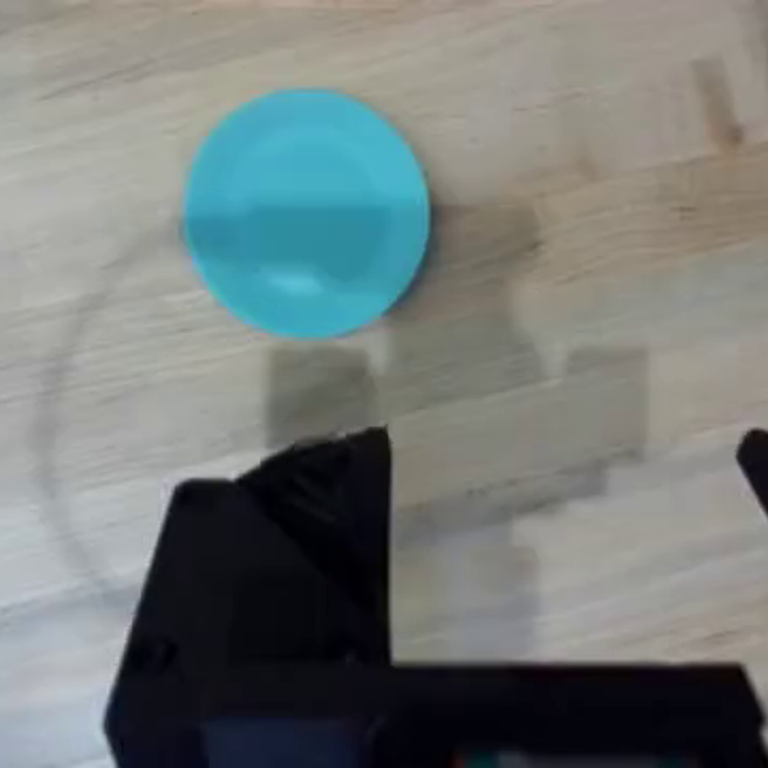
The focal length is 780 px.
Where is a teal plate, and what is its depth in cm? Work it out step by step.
Position in the image: (306, 210)
Opposite edges: (306, 90), (306, 338)
Size in pixels = 338 - 90 = 248 px
Physical size ≈ 11.5 cm
Distance from the camera = focal length * physical size / size in pixels = 780 * 11.5 / 248 = 36.2 cm
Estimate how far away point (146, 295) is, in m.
0.374
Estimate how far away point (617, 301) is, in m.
0.392
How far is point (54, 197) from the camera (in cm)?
36.5
